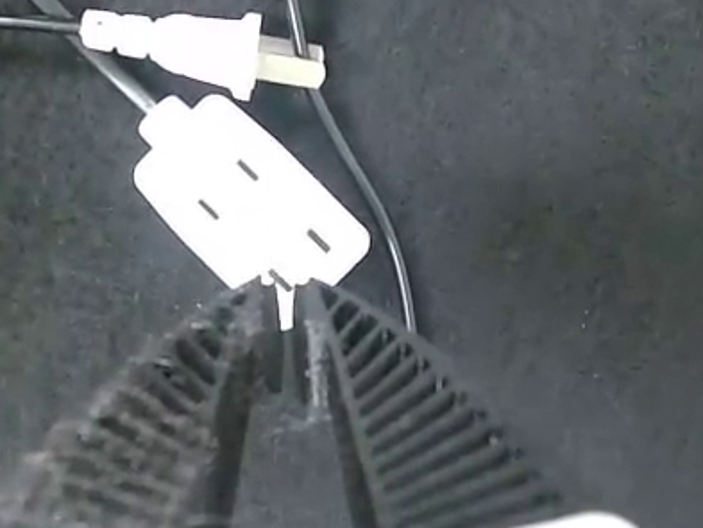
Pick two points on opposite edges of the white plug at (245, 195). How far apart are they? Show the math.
Actual span ≈ 3.0 cm
Edges: (192, 249), (289, 152)
Span in pixels = √((289 - 192)² + (249 - 152)²) = 137 px
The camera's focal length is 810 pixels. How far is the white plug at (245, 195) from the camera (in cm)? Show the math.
Distance = focal length × actual span / span in pixels = 810 × 3.0 / 137 = 17.7 cm
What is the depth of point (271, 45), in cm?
18.1
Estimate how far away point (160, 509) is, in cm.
8.5
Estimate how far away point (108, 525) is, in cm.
8.3
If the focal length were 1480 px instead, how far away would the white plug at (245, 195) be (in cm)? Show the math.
Distance = focal length × actual span / span in pixels = 1480 × 3.0 / 137 = 32.4 cm
